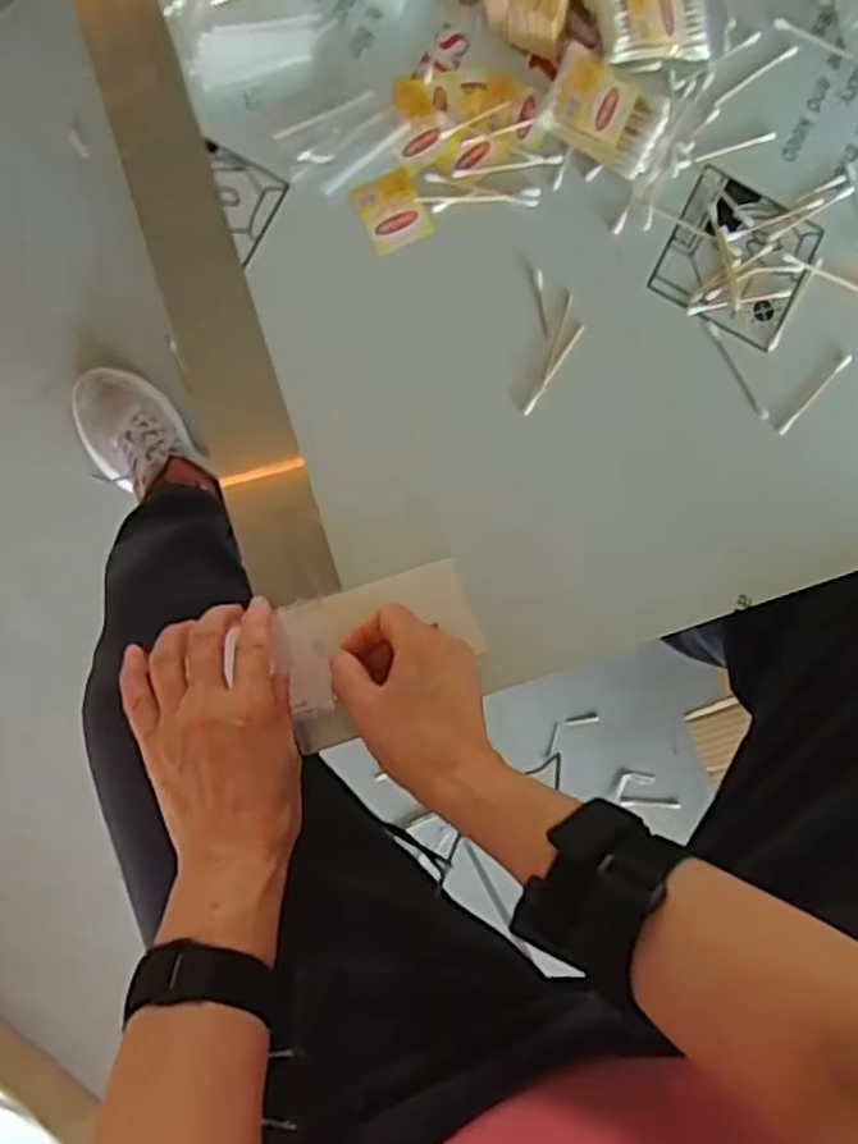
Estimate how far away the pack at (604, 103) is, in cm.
53.0
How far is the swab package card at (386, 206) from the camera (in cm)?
52.7
